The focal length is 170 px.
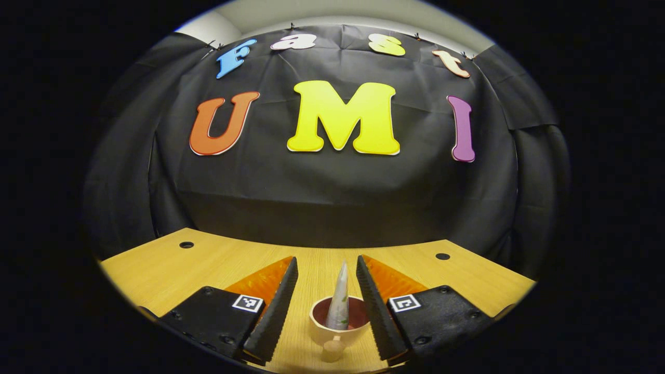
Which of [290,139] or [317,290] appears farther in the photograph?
[290,139]

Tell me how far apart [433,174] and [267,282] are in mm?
560

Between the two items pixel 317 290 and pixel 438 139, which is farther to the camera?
pixel 438 139

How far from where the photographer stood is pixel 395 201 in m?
0.48

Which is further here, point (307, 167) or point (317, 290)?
point (307, 167)

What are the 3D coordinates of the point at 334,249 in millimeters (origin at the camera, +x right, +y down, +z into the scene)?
(13, 204, 490)

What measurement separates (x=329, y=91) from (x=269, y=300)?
59.3 cm

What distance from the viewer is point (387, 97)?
45.8 centimetres

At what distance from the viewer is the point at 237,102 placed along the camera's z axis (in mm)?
454

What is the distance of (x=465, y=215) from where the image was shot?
1.560 feet

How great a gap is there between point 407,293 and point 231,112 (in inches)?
26.67

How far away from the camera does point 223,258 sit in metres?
0.34

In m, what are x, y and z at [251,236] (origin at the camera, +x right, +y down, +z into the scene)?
(-0.258, 0.164, 0.479)

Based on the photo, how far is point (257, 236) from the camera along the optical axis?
480 mm

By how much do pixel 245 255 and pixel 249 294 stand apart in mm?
392

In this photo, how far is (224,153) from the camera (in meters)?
0.45

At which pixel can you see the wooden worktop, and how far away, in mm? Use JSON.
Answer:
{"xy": [218, 263], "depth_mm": 312}

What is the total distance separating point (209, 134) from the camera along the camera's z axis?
449 millimetres
